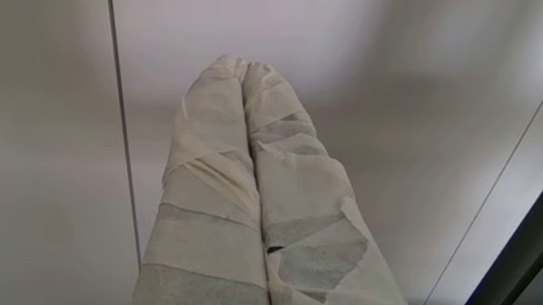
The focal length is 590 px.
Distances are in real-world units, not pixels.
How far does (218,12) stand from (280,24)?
60 millimetres

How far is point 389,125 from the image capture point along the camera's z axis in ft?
2.228

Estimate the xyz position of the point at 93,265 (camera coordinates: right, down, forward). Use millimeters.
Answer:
(-259, 165, 842)

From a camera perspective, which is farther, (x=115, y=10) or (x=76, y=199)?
(x=76, y=199)

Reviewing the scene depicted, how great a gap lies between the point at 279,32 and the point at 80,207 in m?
0.359

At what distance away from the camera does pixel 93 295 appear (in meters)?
0.914

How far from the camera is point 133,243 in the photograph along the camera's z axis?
0.813 metres

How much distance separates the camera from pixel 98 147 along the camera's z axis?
651 mm

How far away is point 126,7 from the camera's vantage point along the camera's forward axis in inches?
20.15

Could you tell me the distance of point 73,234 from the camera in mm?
779

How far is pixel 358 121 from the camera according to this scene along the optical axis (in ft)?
2.189

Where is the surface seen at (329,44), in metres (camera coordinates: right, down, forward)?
(0.053, -0.104, 0.574)

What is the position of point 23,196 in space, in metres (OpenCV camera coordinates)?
(-0.309, 0.056, 0.705)

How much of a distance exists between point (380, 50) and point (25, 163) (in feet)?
1.351

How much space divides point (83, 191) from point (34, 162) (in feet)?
0.254

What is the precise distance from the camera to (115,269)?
0.858 metres

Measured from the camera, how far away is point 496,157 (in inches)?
29.36

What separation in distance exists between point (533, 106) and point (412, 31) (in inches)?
7.63

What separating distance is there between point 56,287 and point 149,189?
28.7 centimetres

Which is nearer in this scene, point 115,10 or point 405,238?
point 115,10
